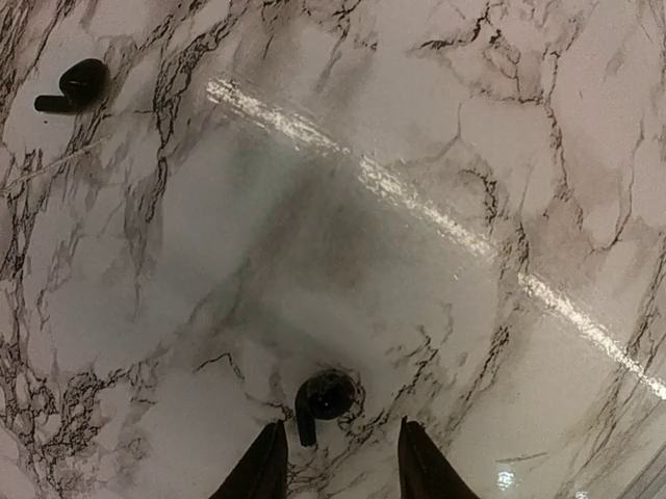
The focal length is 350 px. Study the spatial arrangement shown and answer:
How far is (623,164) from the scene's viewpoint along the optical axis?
0.10 meters

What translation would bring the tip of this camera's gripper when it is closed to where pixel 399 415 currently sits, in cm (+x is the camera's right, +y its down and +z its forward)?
(2.1, 0.4, 2.4)

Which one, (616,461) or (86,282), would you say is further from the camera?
(616,461)

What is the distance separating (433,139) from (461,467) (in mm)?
129

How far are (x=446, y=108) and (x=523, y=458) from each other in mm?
148

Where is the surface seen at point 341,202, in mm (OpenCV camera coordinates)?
(1, -16, 101)

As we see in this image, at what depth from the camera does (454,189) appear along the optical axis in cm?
10.1

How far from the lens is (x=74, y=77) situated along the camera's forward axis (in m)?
0.08

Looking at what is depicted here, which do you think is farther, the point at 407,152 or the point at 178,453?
the point at 178,453

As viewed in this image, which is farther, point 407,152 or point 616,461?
point 616,461

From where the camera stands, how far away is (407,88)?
0.310 ft

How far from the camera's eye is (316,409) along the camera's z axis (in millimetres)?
103

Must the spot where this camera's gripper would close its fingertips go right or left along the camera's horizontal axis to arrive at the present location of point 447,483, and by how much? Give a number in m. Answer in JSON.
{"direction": "right", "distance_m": 0.021}

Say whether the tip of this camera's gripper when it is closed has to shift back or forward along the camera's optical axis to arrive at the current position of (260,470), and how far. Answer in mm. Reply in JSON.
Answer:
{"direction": "back", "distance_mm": 26}

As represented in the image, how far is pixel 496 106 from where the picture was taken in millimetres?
96

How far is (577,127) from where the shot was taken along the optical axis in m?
0.10

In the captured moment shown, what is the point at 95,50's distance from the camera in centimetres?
8.7

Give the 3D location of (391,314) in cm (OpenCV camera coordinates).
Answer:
(1.6, 1.8, 10.9)

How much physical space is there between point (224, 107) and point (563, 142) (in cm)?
11.0

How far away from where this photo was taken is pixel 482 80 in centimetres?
9.4

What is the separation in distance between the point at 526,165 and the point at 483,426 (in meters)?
0.10

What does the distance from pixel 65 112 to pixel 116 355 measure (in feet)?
0.30

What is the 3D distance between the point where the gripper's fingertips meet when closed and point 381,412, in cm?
2.8

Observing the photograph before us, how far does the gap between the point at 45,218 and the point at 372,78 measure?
0.12 meters

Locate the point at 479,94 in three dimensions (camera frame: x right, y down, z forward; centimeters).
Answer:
(4.3, -5.0, 9.5)
